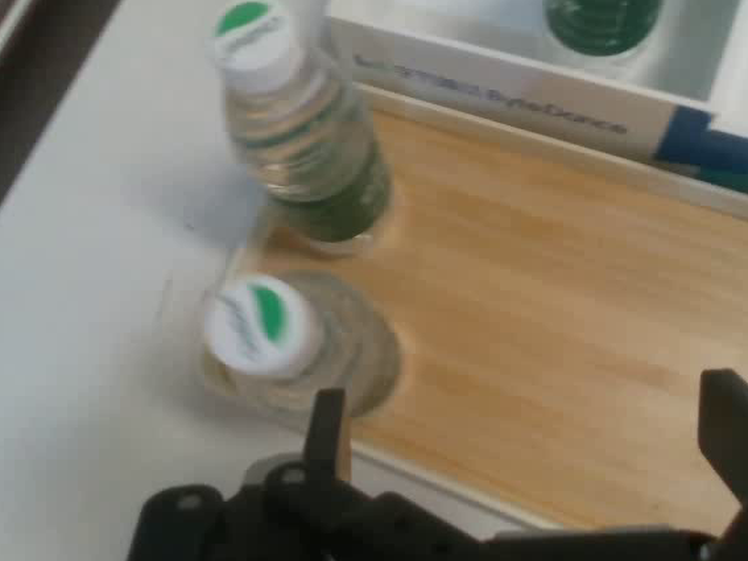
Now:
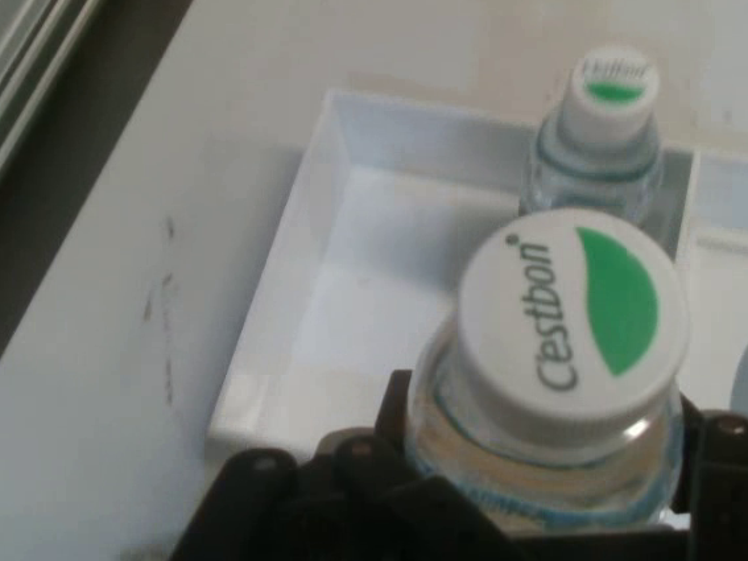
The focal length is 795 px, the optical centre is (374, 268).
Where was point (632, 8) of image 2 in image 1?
out of view
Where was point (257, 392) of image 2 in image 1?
[363, 6]
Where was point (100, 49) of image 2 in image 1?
out of view
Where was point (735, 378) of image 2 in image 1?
out of view
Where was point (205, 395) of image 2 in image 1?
[308, 29]
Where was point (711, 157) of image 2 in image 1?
out of view
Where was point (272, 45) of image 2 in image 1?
out of view
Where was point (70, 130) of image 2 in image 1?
out of view
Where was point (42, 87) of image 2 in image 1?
out of view
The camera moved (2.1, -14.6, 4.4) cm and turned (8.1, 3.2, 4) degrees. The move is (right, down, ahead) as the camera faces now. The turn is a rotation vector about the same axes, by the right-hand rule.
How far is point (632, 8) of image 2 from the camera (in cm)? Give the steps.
Same point in image 1: out of view, so can't triangulate
Estimated depth ≈ 52.0 cm
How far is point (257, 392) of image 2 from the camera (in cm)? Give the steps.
Same point in image 1: (363, 6)
Lens distortion: small
With the camera's turn undone = (363, 6) rotated by (-8.1, -3.2, -4) degrees = (306, 128)
Disparity in y = 128 − 392 = -264 px
Pixels from centre = 128 − 268 = -140 px
Depth = (focal length × move down − pixels from centre × move ahead) / disparity = (795 × (-14.6) − (-140) × 4.4) / (-264) = (-11607 − (-616)) / (-264) = -10991 / (-264) = 41.6 cm
